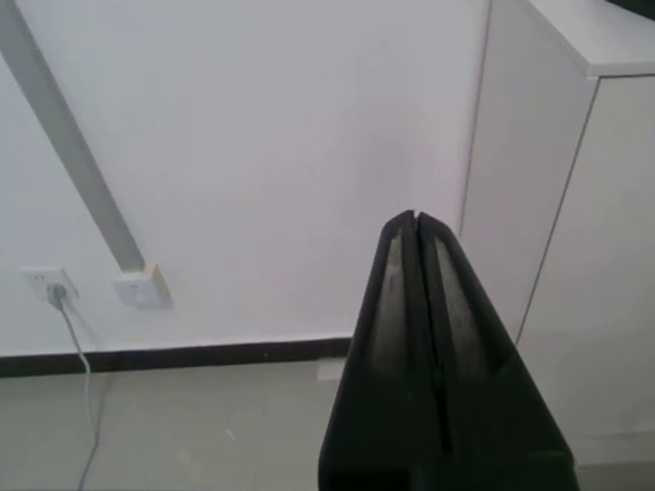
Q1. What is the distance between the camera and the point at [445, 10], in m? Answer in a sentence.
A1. In this image, the depth of the point at [445, 10] is roughly 0.639 m.

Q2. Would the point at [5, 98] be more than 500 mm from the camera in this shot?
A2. Yes.

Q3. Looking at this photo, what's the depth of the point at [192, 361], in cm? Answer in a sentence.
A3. The point at [192, 361] has a depth from the camera of 118.5 cm.

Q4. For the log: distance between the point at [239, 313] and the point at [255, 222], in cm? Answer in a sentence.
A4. The point at [239, 313] and the point at [255, 222] sit about 26.8 cm from each other.

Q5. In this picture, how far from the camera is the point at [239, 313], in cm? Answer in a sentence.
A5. From the lens, the point at [239, 313] is about 107.8 cm away.

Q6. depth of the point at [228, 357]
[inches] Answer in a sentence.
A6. The point at [228, 357] has a depth from the camera of 46.1 in.

